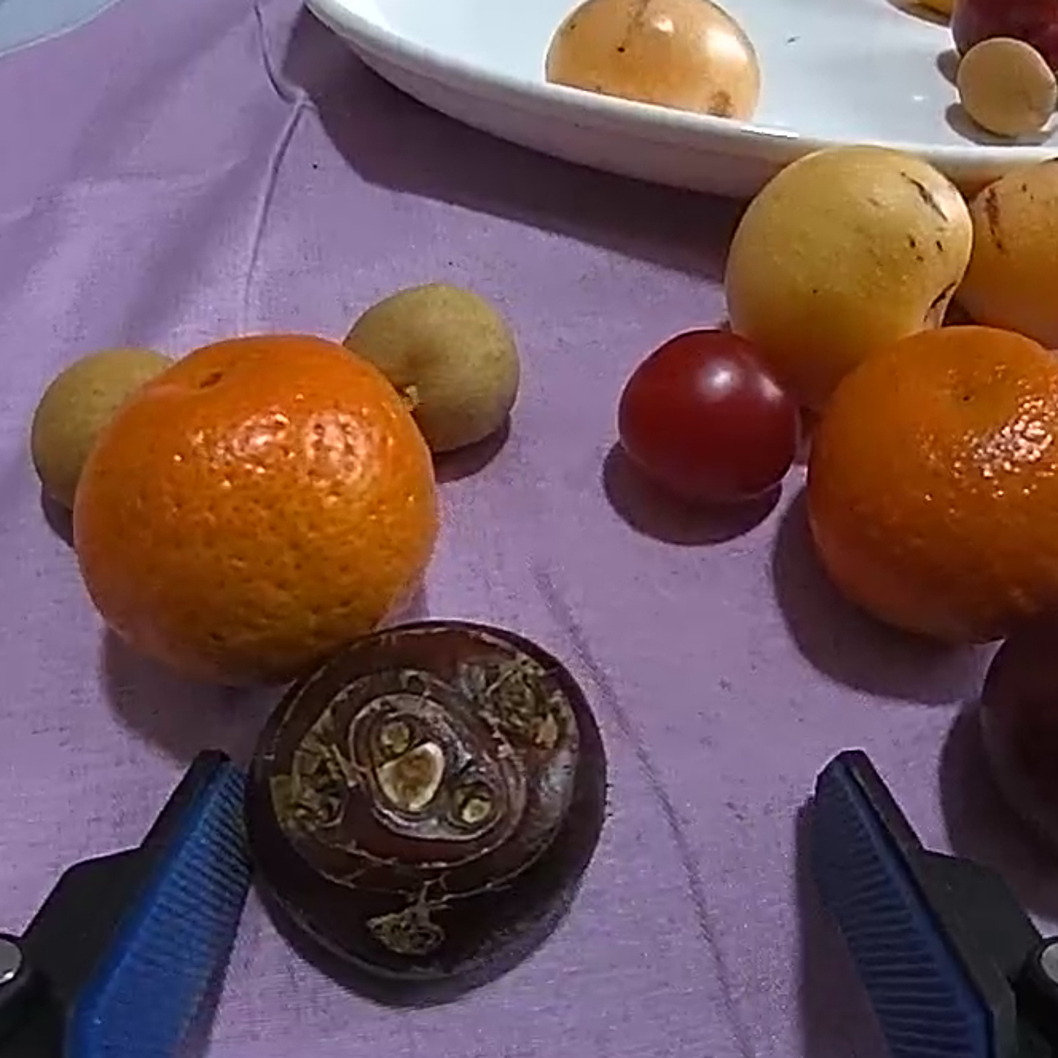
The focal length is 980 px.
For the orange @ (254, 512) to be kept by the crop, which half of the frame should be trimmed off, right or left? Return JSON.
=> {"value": "right"}
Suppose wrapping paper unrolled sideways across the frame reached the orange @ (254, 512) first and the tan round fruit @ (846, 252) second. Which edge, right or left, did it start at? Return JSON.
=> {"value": "left"}
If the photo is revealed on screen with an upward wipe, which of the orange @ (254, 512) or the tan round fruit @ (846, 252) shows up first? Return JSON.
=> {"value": "the orange"}
